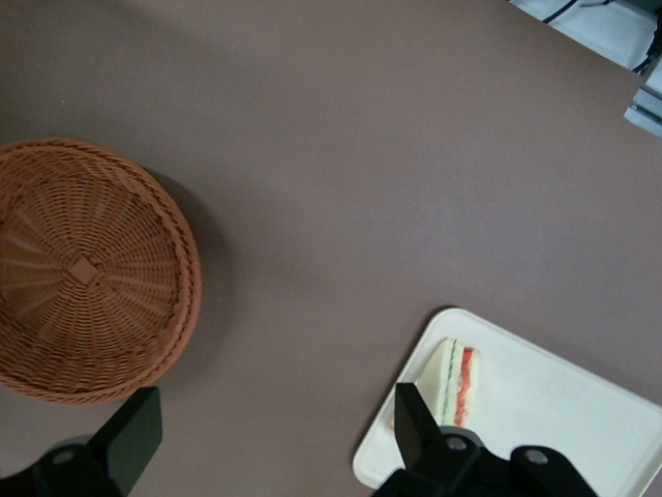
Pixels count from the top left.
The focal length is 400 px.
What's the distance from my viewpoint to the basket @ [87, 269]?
around 18.4 in
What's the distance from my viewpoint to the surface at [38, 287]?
around 18.6 in
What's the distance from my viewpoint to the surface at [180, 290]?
around 18.5 in
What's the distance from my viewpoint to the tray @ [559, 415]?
around 20.7 in
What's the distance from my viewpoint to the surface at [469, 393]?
around 18.6 in
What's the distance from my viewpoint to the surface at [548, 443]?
around 20.9 in
